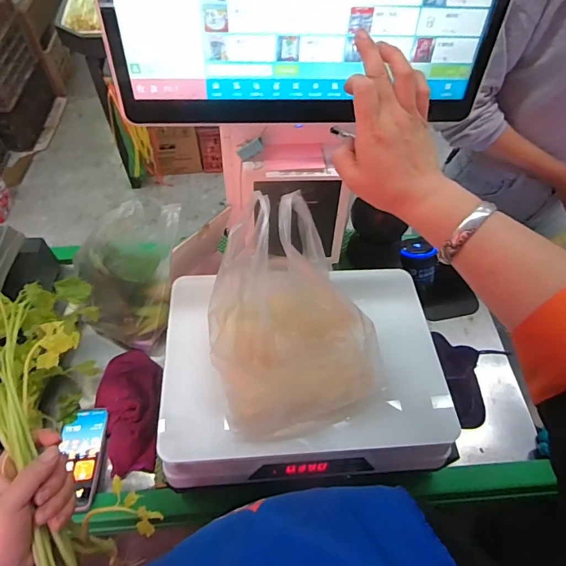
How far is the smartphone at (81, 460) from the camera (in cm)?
67.0
